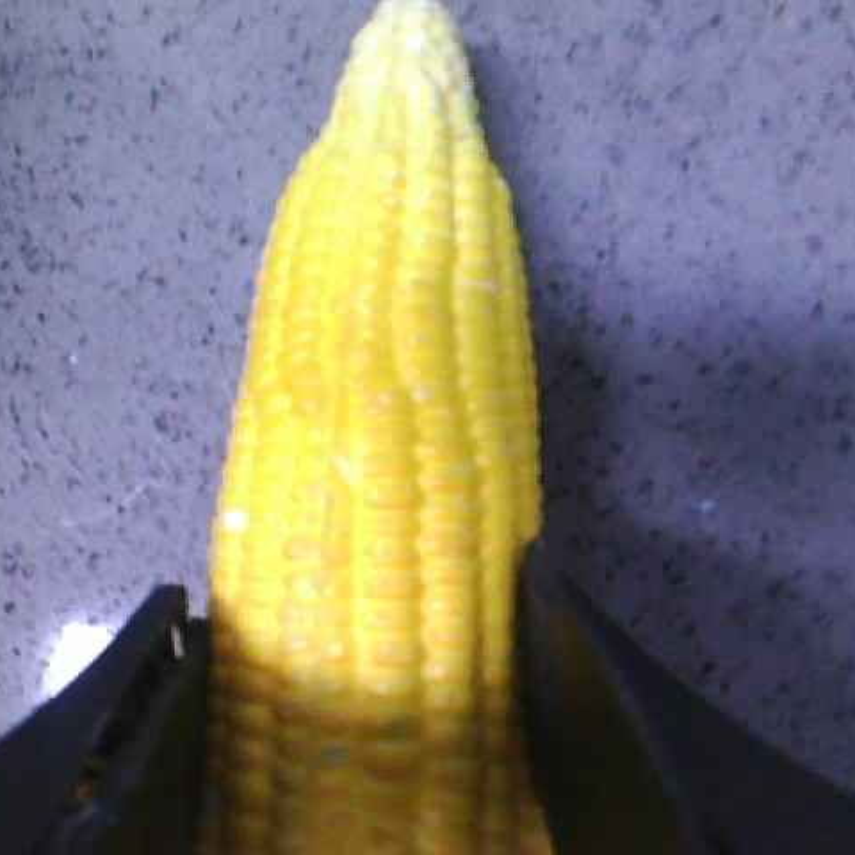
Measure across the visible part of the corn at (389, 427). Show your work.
Physical size ~ 4.2 cm
Endpoints: (234, 427), (537, 427)
Apparent size = 537 - 234 = 303 px
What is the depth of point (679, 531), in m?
0.151
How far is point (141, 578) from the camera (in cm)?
16.8
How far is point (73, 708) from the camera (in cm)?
7.9
